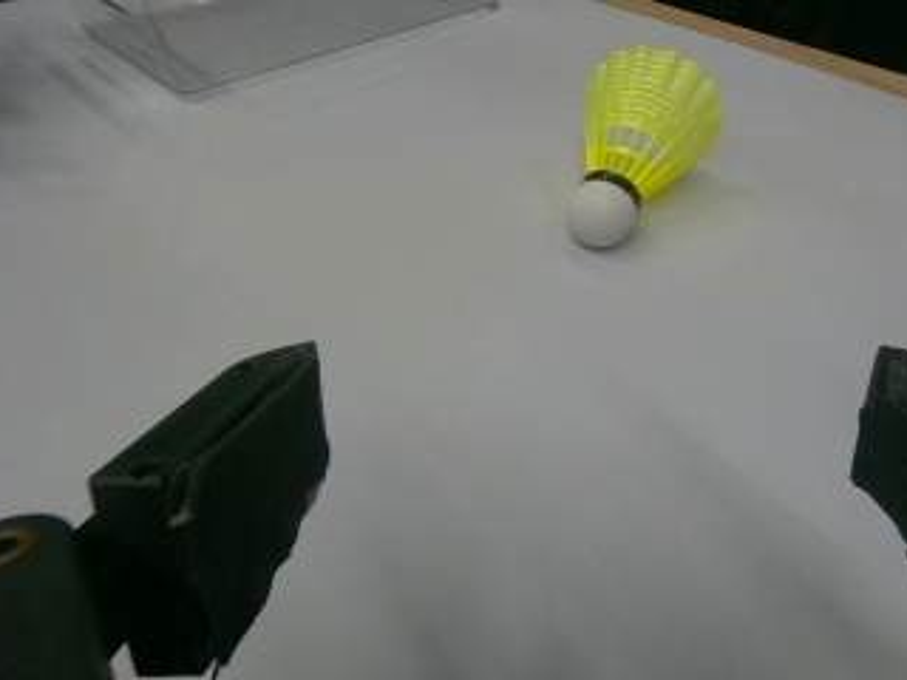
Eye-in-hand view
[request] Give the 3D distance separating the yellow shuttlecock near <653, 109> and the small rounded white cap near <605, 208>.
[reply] approximately 5.0 cm
